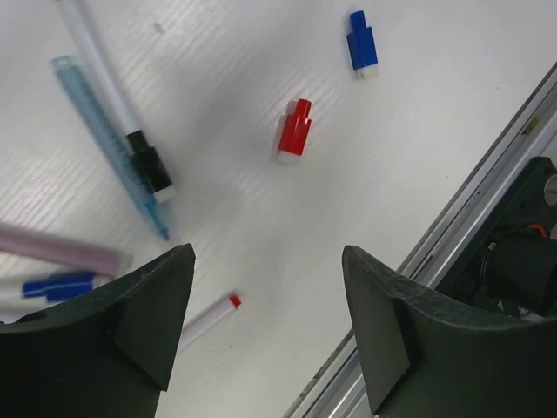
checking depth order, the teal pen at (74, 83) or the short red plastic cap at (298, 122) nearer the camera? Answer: I'd say the teal pen.
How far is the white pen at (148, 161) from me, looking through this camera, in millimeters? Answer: I'd say 182 mm.
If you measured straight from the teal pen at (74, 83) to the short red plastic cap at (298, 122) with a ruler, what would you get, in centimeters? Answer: Looks like 12 cm.
